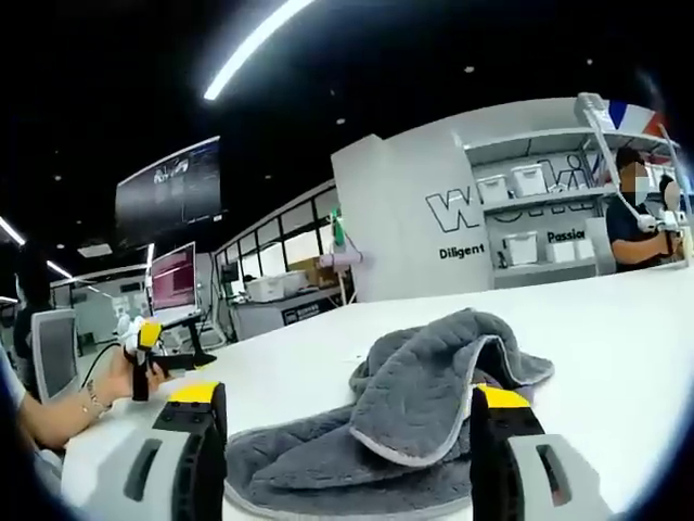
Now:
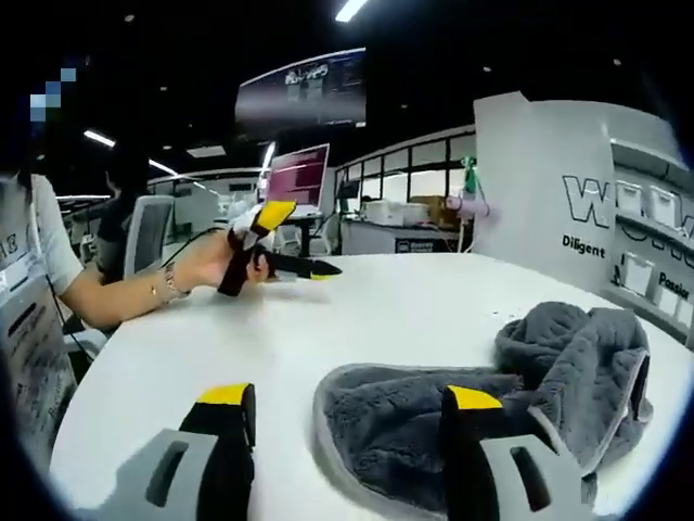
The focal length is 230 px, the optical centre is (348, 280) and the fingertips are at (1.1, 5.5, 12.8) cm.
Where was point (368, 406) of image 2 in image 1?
[240, 455]
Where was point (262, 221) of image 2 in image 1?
[143, 341]
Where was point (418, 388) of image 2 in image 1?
[271, 435]
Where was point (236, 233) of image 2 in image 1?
[129, 352]
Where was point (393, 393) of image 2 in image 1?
[254, 443]
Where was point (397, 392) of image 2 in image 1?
[257, 441]
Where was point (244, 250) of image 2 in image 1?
[139, 364]
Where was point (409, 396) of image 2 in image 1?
[267, 442]
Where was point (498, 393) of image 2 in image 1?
[343, 423]
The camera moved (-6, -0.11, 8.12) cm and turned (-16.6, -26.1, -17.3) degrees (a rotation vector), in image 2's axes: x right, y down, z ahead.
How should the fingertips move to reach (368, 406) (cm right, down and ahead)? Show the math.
Match in image 1: (240, 455)
Lens distortion: too large to triangulate
Depth ≈ 12.5 cm
Right of the camera ≈ 1.2 cm
Down from the camera ≈ 7.7 cm
From the fingertips = (right, down, depth) - fingertips = (1.2, 7.7, 12.5) - (1.1, 5.5, 12.8) = (0.1, 2.2, -0.3) cm
Would the fingertips close on that exact spot? no
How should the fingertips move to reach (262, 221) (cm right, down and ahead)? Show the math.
Match in image 1: (143, 341)
Lens distortion: too large to triangulate
Depth ≈ 24.2 cm
Right of the camera ≈ -9.8 cm
Down from the camera ≈ -6.7 cm
From the fingertips = (right, down, depth) - fingertips = (-9.8, -6.7, 24.2) - (1.1, 5.5, 12.8) = (-10.9, -12.2, 11.4) cm
Would the fingertips close on that exact spot? no
